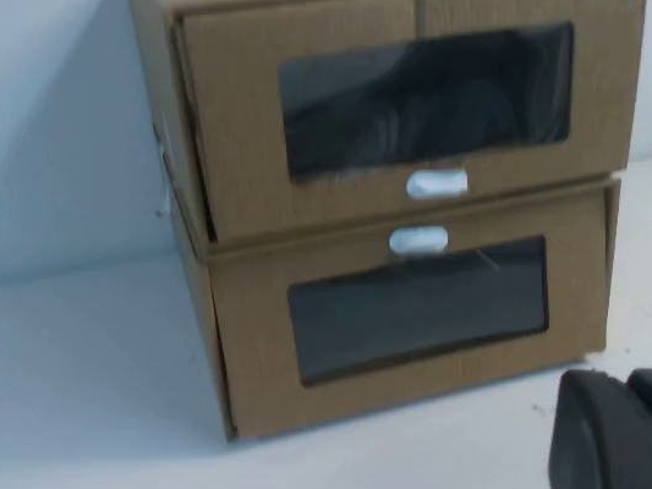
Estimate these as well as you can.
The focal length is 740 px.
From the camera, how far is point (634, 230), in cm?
72.7cm
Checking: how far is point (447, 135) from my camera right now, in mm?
441mm
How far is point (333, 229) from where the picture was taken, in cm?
44.5cm
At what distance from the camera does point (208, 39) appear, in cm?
37.7cm
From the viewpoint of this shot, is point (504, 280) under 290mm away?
no
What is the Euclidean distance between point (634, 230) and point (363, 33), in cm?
44.2cm
